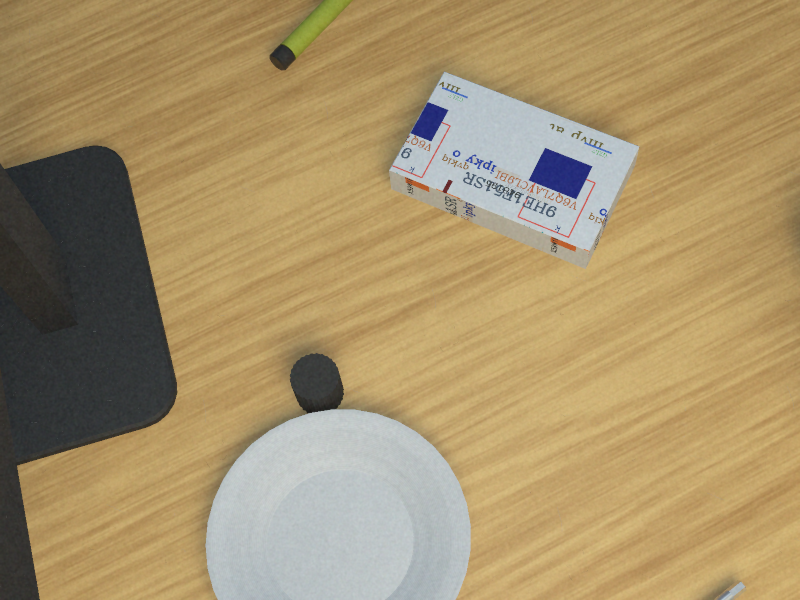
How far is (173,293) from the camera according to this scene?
0.86 metres

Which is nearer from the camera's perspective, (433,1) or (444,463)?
(444,463)

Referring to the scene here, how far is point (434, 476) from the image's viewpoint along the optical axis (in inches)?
30.80

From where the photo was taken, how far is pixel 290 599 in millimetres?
768

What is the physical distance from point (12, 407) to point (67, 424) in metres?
0.04

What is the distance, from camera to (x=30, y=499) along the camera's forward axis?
807 mm

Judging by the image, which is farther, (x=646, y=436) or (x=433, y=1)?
(x=433, y=1)

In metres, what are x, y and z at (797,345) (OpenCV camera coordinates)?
(0.262, 0.030, 0.820)

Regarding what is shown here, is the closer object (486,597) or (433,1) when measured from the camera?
(486,597)

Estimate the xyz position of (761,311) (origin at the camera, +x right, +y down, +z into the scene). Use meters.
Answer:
(0.241, 0.008, 0.831)

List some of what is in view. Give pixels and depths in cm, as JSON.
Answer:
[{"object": "plate", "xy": [339, 515], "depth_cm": 78.8}, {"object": "box", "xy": [514, 168], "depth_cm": 85.2}]

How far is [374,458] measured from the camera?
0.80 m

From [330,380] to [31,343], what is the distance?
0.21 meters

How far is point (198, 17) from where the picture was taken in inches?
37.47

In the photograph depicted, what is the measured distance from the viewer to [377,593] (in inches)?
30.21

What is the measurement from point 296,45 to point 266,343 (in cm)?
23.1

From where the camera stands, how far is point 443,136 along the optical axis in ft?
2.84

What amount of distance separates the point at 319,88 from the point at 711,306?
324 millimetres
